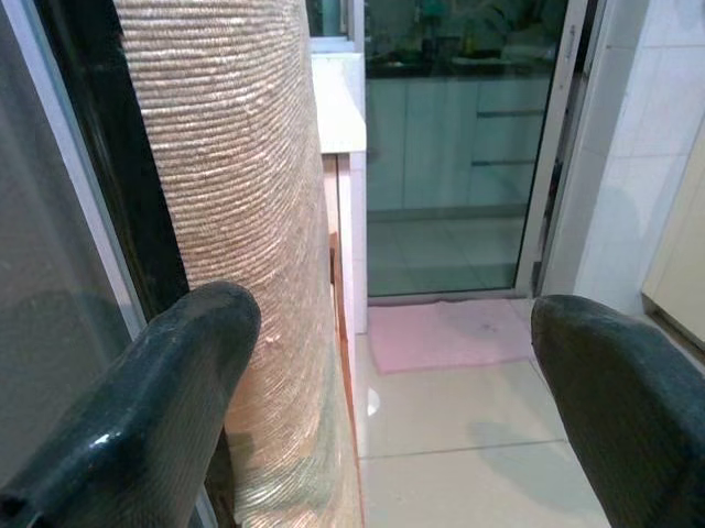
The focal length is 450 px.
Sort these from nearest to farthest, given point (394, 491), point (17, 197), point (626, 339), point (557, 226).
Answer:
point (626, 339) < point (17, 197) < point (394, 491) < point (557, 226)

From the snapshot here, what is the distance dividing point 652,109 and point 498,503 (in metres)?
0.962

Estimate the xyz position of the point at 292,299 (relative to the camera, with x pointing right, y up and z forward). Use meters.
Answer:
(-0.019, -0.010, 0.130)

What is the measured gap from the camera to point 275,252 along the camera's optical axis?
0.119 m

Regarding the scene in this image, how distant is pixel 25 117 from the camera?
0.099 m

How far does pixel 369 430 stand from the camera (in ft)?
3.338

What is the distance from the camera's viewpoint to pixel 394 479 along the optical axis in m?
0.947

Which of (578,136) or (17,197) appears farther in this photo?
(578,136)

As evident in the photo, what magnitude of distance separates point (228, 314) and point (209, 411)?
0.018 m

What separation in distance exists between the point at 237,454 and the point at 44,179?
0.094m

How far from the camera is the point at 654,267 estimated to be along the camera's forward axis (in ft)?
3.959

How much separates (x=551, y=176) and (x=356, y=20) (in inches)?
25.43

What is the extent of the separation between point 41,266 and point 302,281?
72 mm

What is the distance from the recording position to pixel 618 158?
1082 millimetres

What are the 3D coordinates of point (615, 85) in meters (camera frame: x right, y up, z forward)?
(0.611, 0.430, 1.039)

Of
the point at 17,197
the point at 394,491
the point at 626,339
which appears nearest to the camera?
the point at 626,339

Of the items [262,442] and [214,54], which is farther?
[262,442]

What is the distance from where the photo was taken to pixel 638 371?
0.219ft

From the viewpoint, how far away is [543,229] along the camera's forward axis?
50.77 inches

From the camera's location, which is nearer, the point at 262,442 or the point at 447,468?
the point at 262,442

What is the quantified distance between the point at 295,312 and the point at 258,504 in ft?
0.231

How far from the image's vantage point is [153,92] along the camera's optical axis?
9.1 cm

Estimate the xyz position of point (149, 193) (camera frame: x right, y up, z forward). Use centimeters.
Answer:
(-4.7, 1.7, 10.1)
